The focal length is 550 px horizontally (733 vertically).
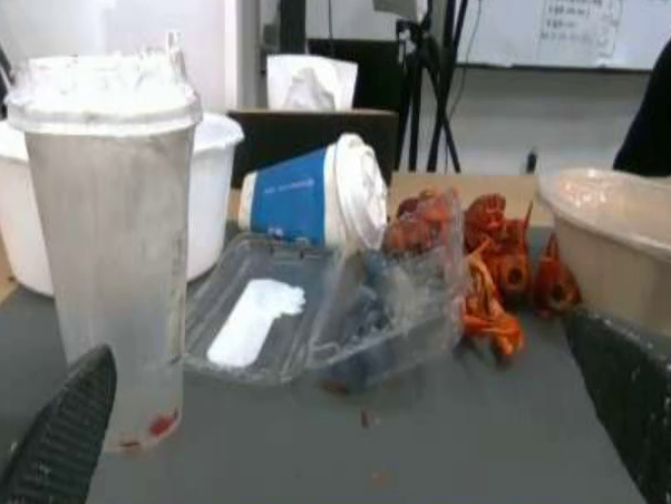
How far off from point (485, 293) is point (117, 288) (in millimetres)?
278

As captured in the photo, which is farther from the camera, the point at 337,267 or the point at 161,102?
the point at 337,267

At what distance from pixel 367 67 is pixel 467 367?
2.43m

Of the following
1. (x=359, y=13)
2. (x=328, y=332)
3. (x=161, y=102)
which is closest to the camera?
(x=161, y=102)

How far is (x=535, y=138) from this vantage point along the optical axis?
9.828 ft

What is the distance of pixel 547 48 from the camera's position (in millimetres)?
2687

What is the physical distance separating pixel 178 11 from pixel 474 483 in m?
0.65

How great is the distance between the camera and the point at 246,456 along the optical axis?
27.9 centimetres

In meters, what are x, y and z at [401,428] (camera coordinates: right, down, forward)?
(0.037, 0.075, 0.306)

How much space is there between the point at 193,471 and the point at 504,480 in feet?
0.52

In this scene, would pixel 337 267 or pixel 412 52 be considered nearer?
pixel 337 267

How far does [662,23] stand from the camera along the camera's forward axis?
272.2cm

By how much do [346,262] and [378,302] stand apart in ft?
0.37

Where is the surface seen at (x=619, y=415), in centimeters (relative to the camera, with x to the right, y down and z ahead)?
(5.3, 2.3, 10.5)

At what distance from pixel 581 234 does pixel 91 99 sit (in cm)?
34.2

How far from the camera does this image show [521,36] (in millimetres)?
2661

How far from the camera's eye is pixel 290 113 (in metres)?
0.72

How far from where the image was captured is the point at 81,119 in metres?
0.22

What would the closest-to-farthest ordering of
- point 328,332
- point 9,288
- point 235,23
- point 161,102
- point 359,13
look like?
point 161,102 < point 328,332 < point 9,288 < point 235,23 < point 359,13

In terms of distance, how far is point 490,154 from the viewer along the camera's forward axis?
3.00m

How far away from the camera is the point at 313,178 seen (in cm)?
51.2

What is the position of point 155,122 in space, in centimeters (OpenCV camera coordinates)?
(-7.8, -4.2, 23.1)

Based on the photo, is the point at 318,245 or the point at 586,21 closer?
the point at 318,245
